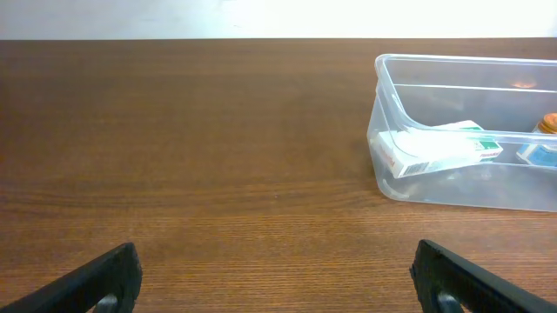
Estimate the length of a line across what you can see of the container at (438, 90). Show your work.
Actual size: about 15.8 cm
Opposite edges: (460, 204), (466, 58)
Size in pixels = sqrt((466 - 460)^2 + (204 - 58)^2) = 146 px
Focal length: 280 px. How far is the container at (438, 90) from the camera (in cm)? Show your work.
Depth = focal length * actual size / size in pixels = 280 * 15.8 / 146 = 30.3 cm
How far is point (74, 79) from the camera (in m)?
0.452
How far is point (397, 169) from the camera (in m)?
0.259
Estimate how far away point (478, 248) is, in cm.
25.1
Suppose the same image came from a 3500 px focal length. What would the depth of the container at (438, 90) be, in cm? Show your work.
Depth = focal length * actual size / size in pixels = 3500 * 15.8 / 146 = 378.8 cm
